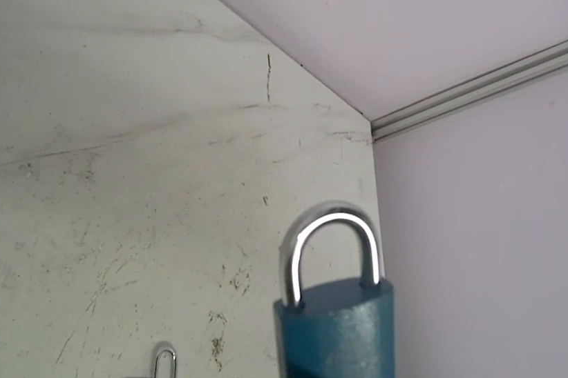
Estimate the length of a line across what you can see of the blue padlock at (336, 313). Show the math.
Real span: about 2.5 cm
Opposite edges: (276, 319), (393, 309)
Apparent span = sqrt((393 - 276)^2 + (319 - 309)^2) = 117 px
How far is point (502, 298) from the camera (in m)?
0.690
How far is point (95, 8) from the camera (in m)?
0.422
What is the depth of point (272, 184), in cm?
56.2
